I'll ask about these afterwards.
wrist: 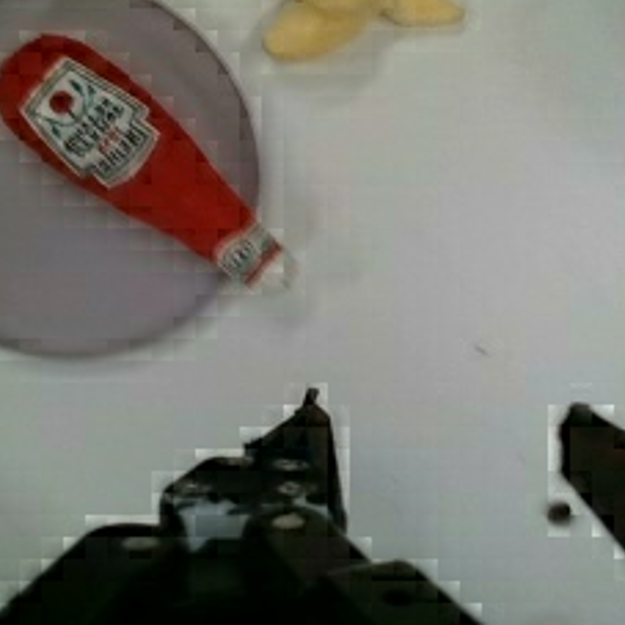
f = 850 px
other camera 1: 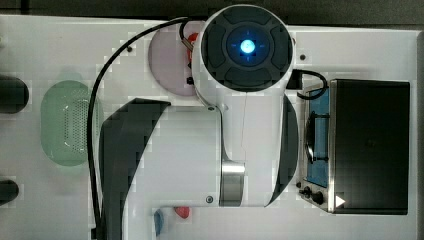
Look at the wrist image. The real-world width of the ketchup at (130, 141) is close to 2.4 inches.
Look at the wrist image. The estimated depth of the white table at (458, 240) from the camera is 21.9 inches.
